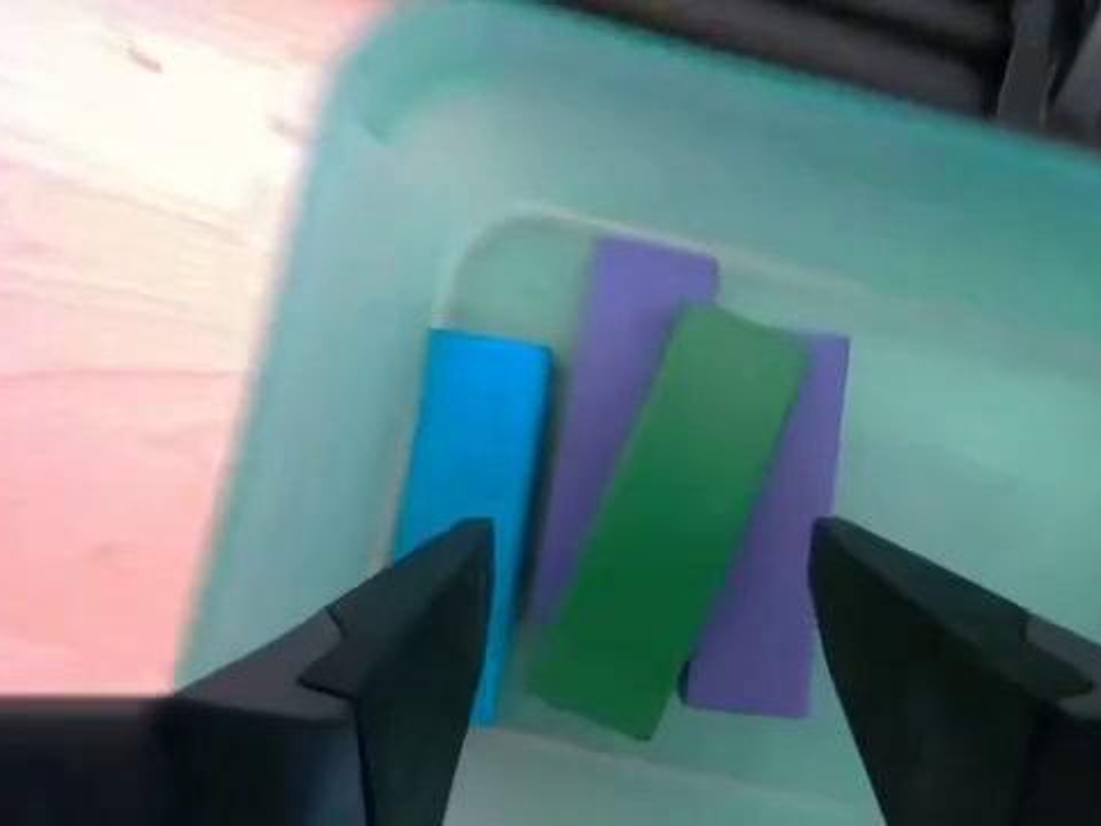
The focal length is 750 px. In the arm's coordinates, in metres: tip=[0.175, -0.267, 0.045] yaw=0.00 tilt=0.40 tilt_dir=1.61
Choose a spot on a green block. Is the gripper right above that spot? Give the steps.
Green block: pixel (666, 535)
Spot straight below the gripper: (643, 526)
Error right in the picture ~ 0.004 m
Error up in the picture ~ -0.002 m
Picture right, in the arm's axes = (cos(yaw), sin(yaw)) = (cos(0.00), sin(0.00)) = (1.000, 0.000)
Picture up, in the arm's axes = (-sin(yaw), cos(yaw)) = (0.000, 1.000)
Move = error right * picture right + error up * picture up = 0.004 * (1.000, 0.000) + (-0.002) * (0.000, 1.000) = (0.004, -0.002) m
New position = tip + move = (0.175, -0.267) + (0.004, -0.002) = (0.179, -0.269) m
Distance to move = sqrt(0.004**2 + (-0.002)**2) = 0.004 m
Lined up (within 0.02 m)? 0.004 < 0.02, so yes
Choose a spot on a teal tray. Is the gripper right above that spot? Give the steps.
Teal tray: pixel (1065, 294)
Spot straight below the gripper: (643, 526)
Error right in the picture ~ 0.090 m
Error up in the picture ~ 0.046 m
Picture right, in the arm's axes = (cos(yaw), sin(yaw)) = (cos(0.00), sin(0.00)) = (1.000, 0.000)
Picture up, in the arm's axes = (-sin(yaw), cos(yaw)) = (0.000, 1.000)
Move = error right * picture right + error up * picture up = 0.090 * (1.000, 0.000) + 0.046 * (0.000, 1.000) = (0.090, 0.046) m
New position = tip + move = (0.175, -0.267) + (0.090, 0.046) = (0.265, -0.221) m
Distance to move = sqrt(0.090**2 + 0.046**2) = 0.101 m
Lined up (within 0.02 m)? 0.101 >= 0.02, so no
